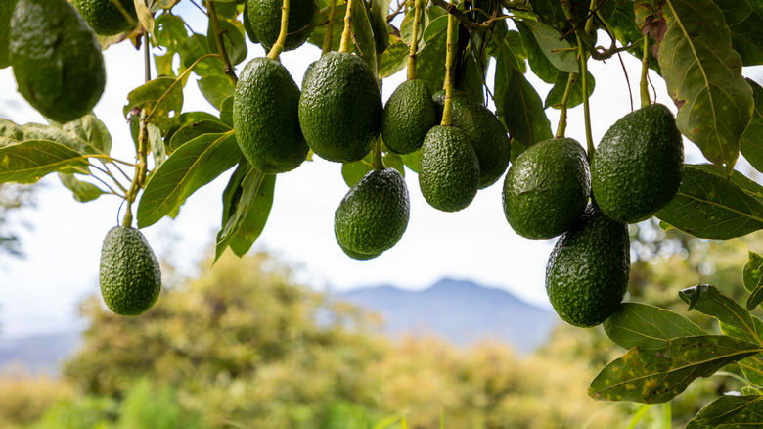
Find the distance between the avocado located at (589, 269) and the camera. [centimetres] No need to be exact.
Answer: Estimated at 58 centimetres.
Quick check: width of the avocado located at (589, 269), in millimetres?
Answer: 63 millimetres wide.
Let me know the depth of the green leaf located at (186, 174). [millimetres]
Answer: About 735 millimetres.
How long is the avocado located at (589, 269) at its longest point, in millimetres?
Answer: Best guess, 90 millimetres.
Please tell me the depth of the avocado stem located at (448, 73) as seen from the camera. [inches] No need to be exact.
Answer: Its depth is about 24 inches.
